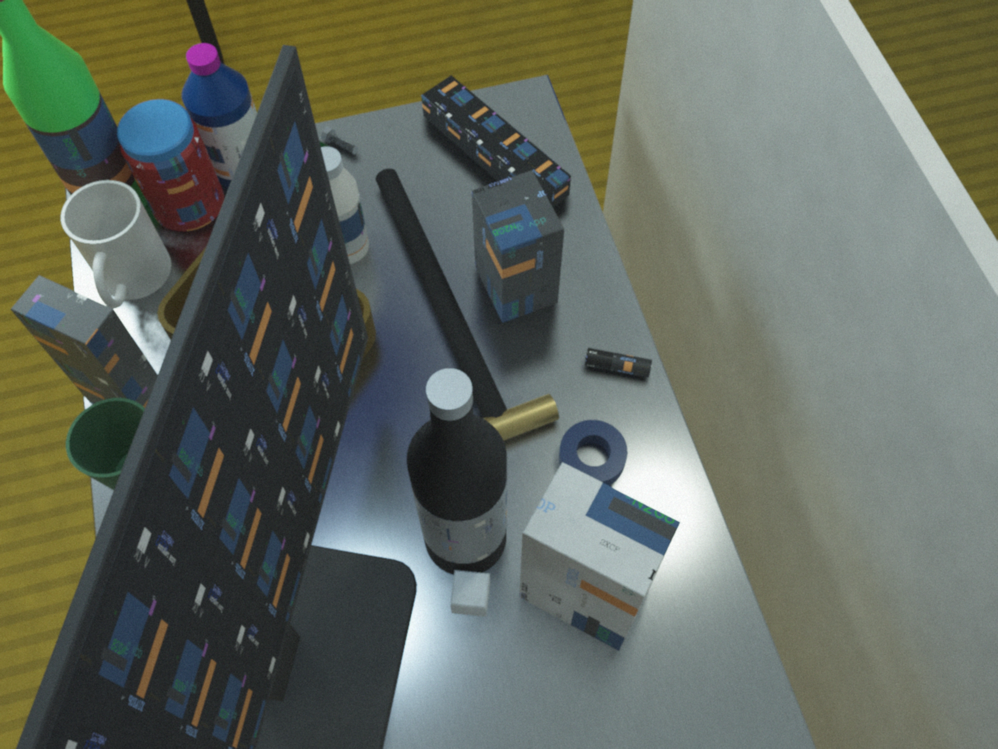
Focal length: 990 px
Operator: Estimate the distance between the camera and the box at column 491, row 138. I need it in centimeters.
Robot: 108.3cm
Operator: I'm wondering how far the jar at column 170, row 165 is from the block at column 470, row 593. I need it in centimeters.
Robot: 51.2cm
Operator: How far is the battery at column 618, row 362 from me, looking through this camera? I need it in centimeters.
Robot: 97.3cm
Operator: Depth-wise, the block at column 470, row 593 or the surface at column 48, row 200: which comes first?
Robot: The block at column 470, row 593
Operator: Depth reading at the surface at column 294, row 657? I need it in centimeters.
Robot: 84.9cm
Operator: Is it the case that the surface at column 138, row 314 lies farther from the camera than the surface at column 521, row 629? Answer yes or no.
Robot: Yes
